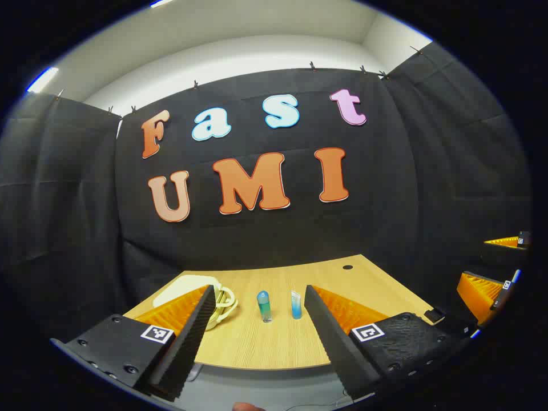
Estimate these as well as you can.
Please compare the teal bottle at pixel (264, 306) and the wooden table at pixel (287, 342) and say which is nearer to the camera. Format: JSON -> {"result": "wooden table"}
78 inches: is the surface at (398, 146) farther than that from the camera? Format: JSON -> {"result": false}
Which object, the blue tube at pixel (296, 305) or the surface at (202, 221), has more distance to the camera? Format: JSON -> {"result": "surface at (202, 221)"}
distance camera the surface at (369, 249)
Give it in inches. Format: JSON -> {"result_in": 36.3}
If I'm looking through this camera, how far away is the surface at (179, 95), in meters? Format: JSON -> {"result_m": 0.876}
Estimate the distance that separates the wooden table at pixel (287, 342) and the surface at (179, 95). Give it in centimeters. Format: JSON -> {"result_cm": 154.3}
